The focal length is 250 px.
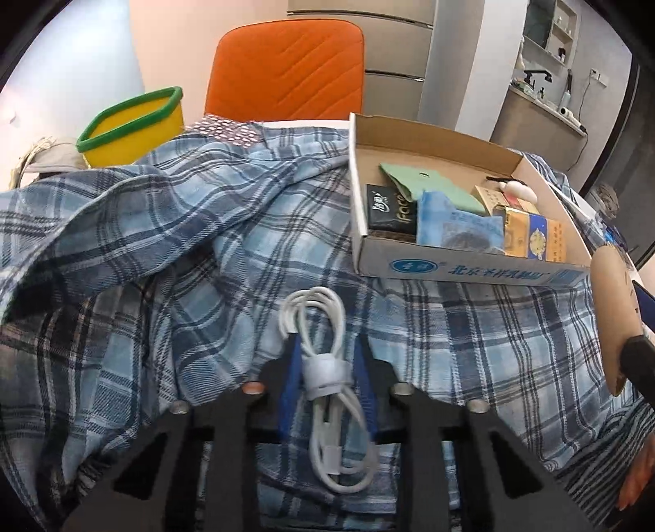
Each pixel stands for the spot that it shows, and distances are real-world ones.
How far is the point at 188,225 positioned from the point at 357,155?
0.188m

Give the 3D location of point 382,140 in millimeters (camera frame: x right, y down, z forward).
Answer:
(63, -155, 252)

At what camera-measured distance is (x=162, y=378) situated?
0.103m

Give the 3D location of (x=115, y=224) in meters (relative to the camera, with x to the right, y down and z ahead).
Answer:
(-0.111, -0.027, 0.095)

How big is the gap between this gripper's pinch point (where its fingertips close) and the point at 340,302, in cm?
2.5

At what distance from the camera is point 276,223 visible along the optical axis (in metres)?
0.196

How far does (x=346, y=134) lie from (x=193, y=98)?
1.453m

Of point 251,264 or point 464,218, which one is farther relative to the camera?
point 251,264

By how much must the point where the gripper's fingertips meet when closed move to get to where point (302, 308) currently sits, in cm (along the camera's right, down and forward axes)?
(-1.4, -1.6, 1.1)

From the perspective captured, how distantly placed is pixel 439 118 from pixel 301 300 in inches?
55.72

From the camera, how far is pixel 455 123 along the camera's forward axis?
947 mm

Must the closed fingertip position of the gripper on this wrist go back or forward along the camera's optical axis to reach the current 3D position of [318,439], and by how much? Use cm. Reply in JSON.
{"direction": "back", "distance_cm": 2.7}

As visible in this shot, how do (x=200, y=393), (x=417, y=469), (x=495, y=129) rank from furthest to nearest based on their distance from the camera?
1. (x=495, y=129)
2. (x=200, y=393)
3. (x=417, y=469)

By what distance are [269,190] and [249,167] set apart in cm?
5.5

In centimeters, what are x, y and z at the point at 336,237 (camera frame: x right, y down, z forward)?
(0.7, -2.8, 18.6)

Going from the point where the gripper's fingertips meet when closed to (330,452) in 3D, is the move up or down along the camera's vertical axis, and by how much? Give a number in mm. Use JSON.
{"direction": "down", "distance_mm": 49}

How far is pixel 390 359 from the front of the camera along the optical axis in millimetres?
135

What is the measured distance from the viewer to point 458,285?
6.59 inches

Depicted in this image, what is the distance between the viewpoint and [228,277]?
14.2 centimetres

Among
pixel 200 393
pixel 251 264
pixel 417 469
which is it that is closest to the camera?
pixel 417 469

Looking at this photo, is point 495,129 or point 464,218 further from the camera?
point 495,129

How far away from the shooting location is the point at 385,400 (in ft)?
0.258

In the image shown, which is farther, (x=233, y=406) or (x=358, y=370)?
(x=358, y=370)

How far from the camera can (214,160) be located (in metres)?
0.192

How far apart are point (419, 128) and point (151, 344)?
31.4cm

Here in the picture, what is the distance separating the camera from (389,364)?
0.098 m

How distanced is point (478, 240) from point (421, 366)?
3.34 inches
